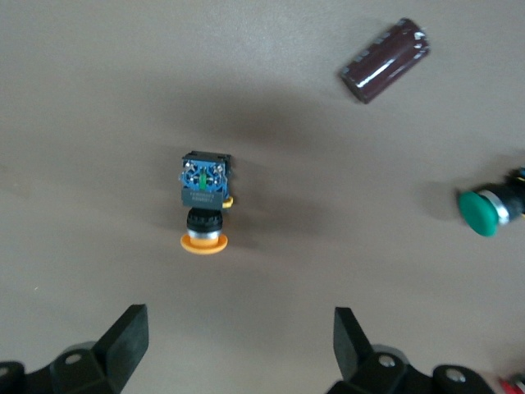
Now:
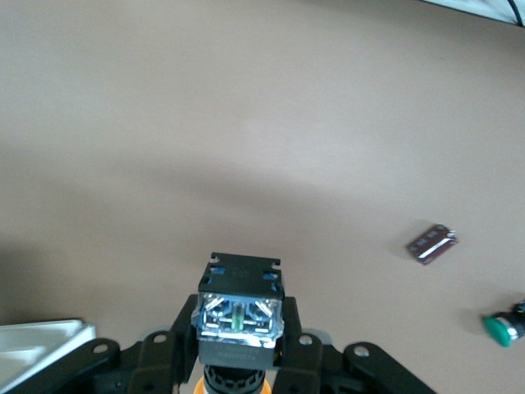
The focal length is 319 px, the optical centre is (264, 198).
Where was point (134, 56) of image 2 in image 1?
out of view
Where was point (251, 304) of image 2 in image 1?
moved
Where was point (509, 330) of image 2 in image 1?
[499, 209]
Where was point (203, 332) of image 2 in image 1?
moved
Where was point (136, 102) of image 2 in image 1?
out of view
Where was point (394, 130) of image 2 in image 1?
out of view
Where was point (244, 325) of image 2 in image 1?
moved
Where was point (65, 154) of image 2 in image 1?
out of view
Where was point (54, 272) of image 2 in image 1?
out of view
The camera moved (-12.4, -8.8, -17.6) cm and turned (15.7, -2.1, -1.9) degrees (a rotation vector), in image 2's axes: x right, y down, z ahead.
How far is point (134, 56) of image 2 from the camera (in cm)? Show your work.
Same point in image 1: out of view, so can't triangulate
Depth ≈ 42.9 cm
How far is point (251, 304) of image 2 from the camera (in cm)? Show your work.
Same point in image 1: it moved, so can't triangulate
Depth ≈ 12.9 cm
